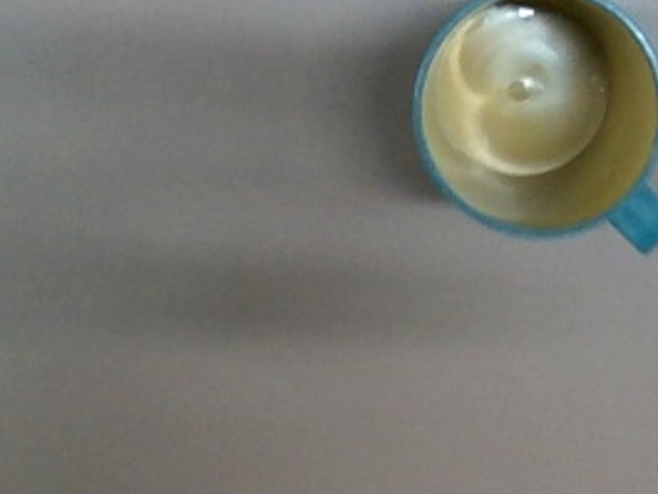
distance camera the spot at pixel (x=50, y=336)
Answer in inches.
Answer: roughly 18 in
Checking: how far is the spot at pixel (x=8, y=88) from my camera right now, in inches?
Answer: roughly 17 in
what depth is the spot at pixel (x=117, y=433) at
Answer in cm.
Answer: roughly 46 cm
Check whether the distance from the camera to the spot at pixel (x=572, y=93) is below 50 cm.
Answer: yes
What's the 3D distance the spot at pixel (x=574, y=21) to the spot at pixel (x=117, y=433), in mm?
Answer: roughly 274 mm
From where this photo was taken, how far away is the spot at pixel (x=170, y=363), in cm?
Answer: roughly 45 cm
